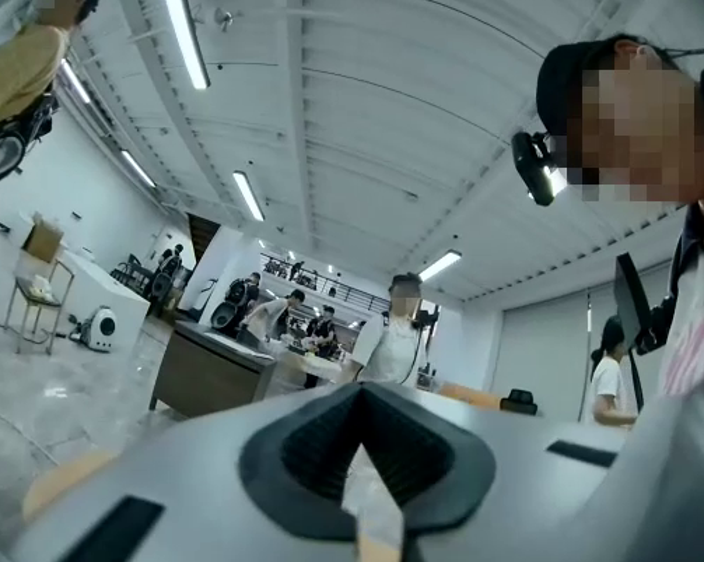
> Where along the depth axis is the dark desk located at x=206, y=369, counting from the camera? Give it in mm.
1188 millimetres or so.
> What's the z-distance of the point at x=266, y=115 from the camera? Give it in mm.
The depth is 1682 millimetres.
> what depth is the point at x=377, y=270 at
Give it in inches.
That's 162.6 inches.
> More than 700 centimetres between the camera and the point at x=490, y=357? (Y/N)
N.
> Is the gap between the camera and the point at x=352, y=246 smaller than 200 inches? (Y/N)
Y.
